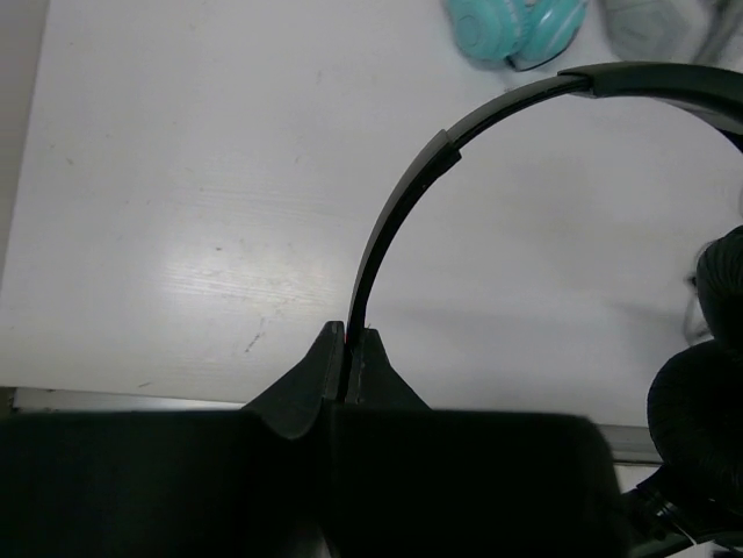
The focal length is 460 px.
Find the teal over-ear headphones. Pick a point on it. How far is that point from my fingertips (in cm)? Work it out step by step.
Where the fingertips would meet: at (352, 334), depth ≈ 14.9 cm
Teal over-ear headphones: at (493, 29), depth ≈ 48.9 cm
Forward = object depth − fingertip depth = 48.9 − 14.9 = 34.0 cm
Right of the fingertips ≈ 13.8 cm
Down from the fingertips ≈ -29.0 cm
Straight-line distance = √(forward² + right² + down²) = √(34.0² + 13.8² + (-29.0)²) = 46.8 cm
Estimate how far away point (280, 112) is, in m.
0.52
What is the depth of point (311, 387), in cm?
9.2
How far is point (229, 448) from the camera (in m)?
0.04
